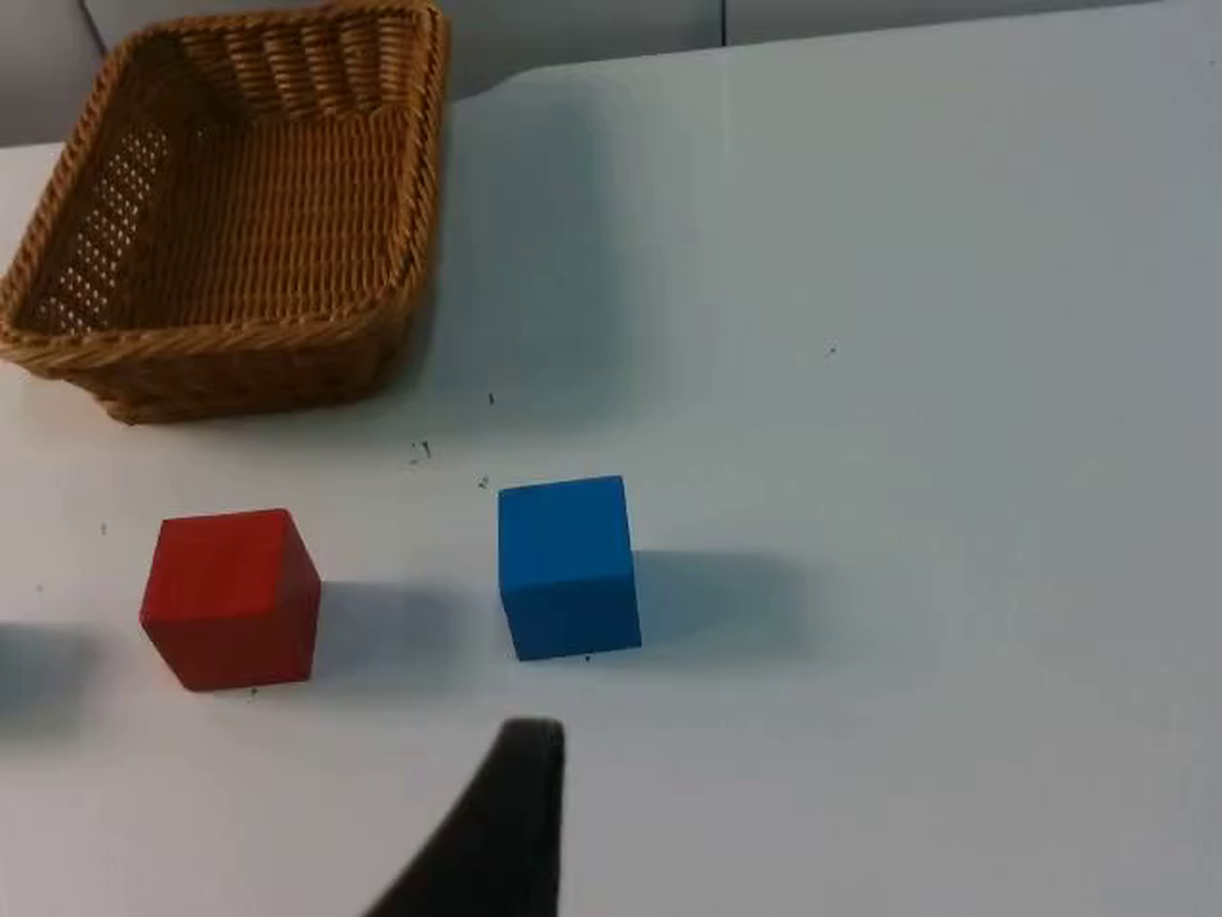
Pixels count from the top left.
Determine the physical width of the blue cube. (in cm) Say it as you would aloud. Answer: five centimetres
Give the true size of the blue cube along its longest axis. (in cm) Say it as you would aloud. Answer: seven centimetres
